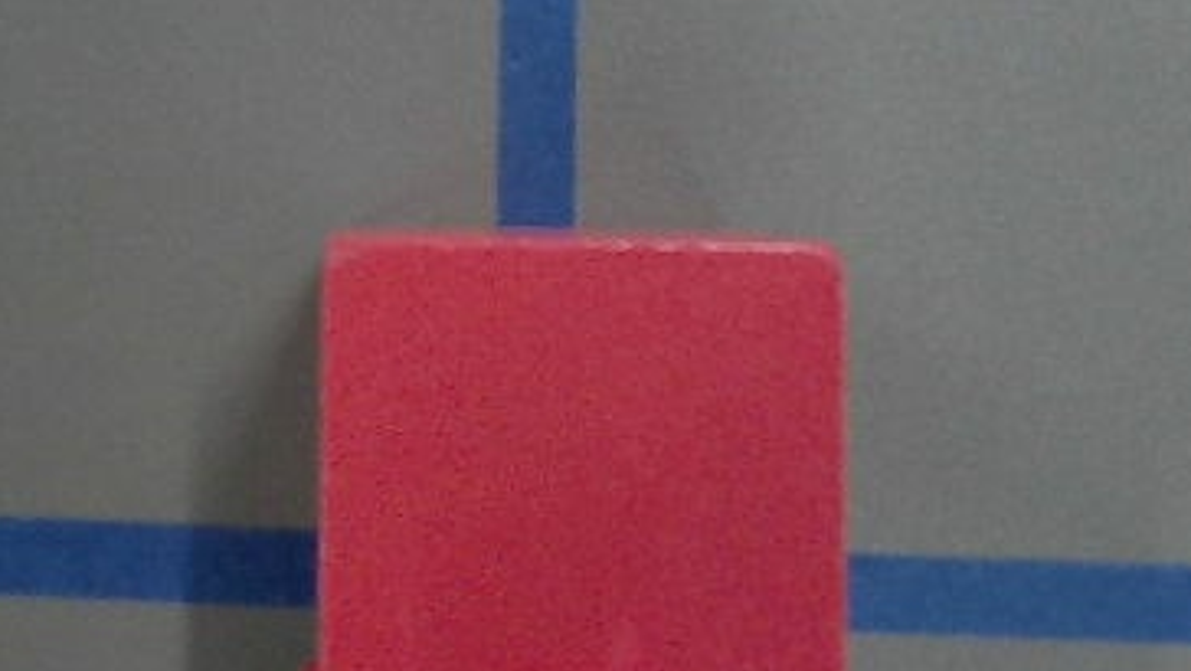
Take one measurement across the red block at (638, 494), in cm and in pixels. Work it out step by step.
True size ≈ 5.1 cm
Edges: (322, 494), (842, 494)
Apparent size = 842 − 322 = 520 px
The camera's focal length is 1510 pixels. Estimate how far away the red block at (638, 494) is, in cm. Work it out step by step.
Depth = focal length × true size ÷ apparent size = 1510 × 5.1 ÷ 520 = 14.8 cm
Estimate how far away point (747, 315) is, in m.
0.147
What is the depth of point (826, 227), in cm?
19.6
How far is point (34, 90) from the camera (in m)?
0.198
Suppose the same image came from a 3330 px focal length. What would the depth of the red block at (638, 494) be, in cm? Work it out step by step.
Depth = focal length × true size ÷ apparent size = 3330 × 5.1 ÷ 520 = 32.7 cm
